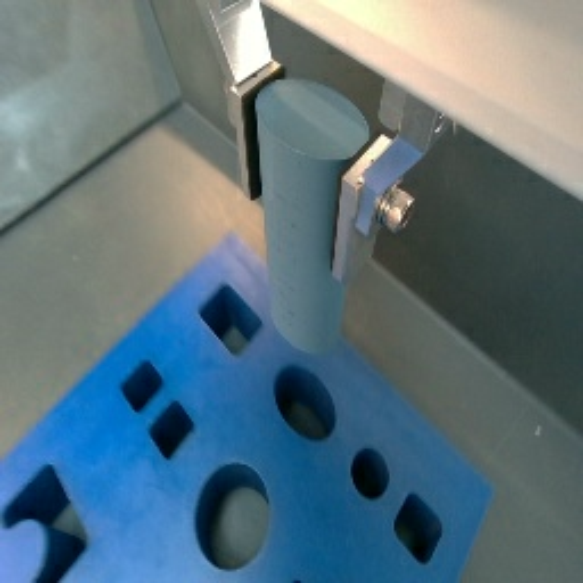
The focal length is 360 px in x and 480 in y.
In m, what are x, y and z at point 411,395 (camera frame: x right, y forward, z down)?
(0.101, 0.283, 0.062)

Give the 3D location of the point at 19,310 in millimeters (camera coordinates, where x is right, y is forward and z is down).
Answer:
(-243, 322, 13)

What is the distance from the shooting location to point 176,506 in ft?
0.668

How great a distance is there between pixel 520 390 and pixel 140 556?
28.9 cm

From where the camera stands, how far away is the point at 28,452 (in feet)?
0.715

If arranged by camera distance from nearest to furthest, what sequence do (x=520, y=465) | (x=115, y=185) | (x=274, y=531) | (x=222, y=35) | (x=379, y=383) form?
(x=222, y=35)
(x=274, y=531)
(x=379, y=383)
(x=520, y=465)
(x=115, y=185)

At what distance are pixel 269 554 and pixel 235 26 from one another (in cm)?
19.1

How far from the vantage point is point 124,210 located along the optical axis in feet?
1.229

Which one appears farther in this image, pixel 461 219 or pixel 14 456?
pixel 461 219

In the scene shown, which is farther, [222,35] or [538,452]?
[538,452]

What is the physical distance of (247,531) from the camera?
9.54 inches

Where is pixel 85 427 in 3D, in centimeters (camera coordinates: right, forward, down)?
(-12.7, 22.5, 6.5)

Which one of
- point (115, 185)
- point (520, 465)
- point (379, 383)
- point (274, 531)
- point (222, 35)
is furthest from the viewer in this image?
point (115, 185)

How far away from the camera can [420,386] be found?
0.942ft

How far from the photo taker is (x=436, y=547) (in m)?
0.194

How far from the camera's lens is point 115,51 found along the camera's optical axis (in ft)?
1.367

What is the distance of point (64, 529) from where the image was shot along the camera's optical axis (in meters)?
0.244

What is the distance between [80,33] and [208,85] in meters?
0.149

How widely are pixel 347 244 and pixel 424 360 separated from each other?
20.3 cm

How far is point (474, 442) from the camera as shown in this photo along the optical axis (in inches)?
10.51

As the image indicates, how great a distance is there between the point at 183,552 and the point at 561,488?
0.856ft

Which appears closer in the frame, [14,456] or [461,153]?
[14,456]

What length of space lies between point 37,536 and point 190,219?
237mm
